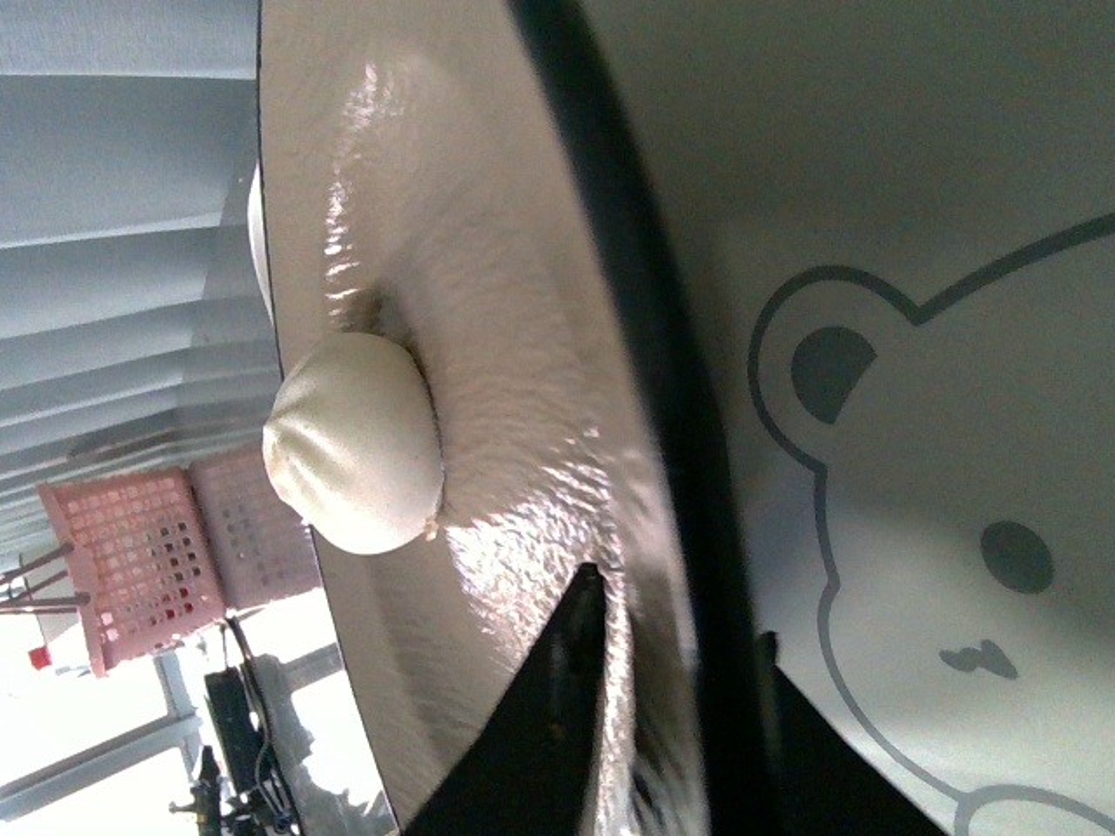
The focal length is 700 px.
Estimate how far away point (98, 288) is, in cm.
50.1
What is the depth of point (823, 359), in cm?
11.2
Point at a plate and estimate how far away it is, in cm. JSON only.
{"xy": [506, 347], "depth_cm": 12.7}
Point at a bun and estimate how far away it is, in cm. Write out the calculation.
Pixel: (356, 444)
Opposite edges: (336, 334), (365, 552)
Size in pixels = √((365 - 336)² + (552 - 334)²) = 220 px
True size ≈ 5.2 cm
Distance = focal length · true size / size in pixels = 700 · 5.2 / 220 = 16.5 cm
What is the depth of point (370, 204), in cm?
16.1
